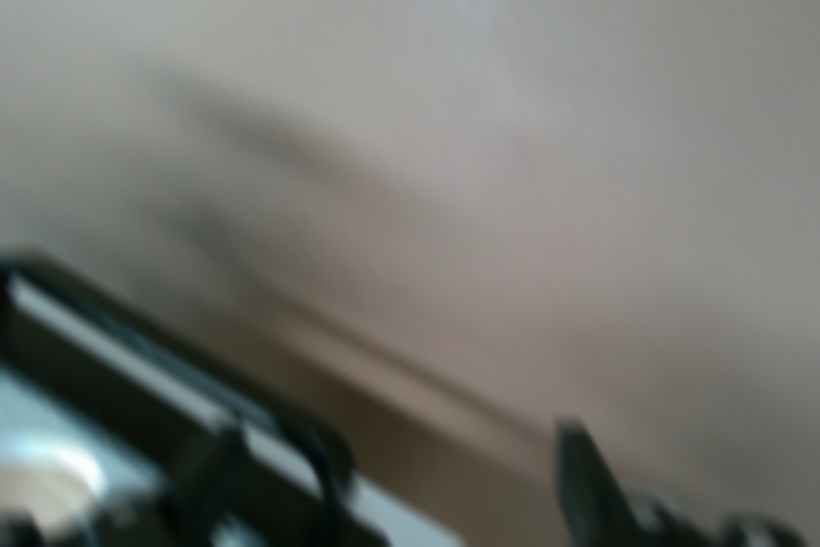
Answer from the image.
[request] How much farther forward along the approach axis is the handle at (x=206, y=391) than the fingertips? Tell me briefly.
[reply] 1.1 cm more.
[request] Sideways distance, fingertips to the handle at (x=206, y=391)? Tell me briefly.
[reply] 6.6 cm left or so.
